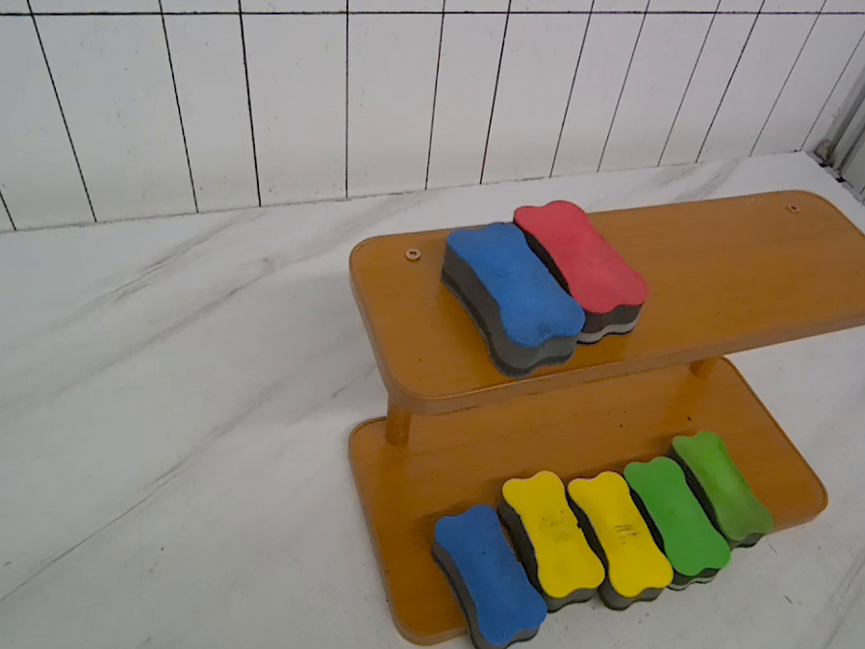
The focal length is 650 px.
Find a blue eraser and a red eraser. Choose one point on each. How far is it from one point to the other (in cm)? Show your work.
Blue eraser: at (504, 608), depth ≈ 32.1 cm
Red eraser: at (606, 286), depth ≈ 27.9 cm
Offset across the image ≈ 14.8 cm
Depth offset = 32.1 - 27.9 = 4.2 cm
Distance = √(offset across the image² + depth offset²) = √(14.8² + 4.2²) = 15.4 cm
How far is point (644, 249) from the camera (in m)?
0.329
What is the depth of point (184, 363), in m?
0.425
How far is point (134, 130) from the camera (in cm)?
48.4
